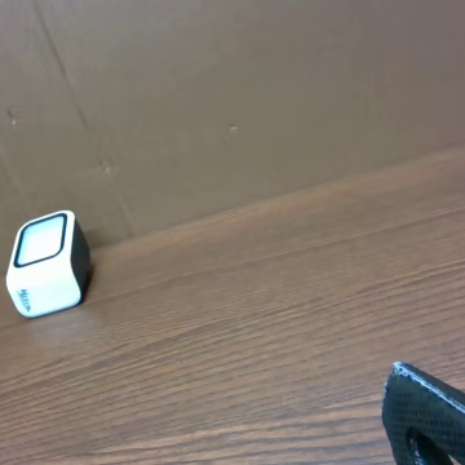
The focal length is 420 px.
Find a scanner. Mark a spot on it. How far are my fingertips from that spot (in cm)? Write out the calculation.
Where the fingertips would meet: at (177, 384), depth ≈ 9.5 cm
Scanner: at (47, 264), depth ≈ 51.7 cm
Forward = object depth - fingertip depth = 51.7 - 9.5 = 42.2 cm
Right of the fingertips ≈ -16.2 cm
Down from the fingertips ≈ 0.7 cm
Distance = sqrt(forward^2 + right^2 + down^2) = sqrt(42.2^2 + (-16.2)^2 + 0.7^2) = 45.2 cm
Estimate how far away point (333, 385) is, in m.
0.301
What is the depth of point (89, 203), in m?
0.649
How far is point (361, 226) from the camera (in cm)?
47.0
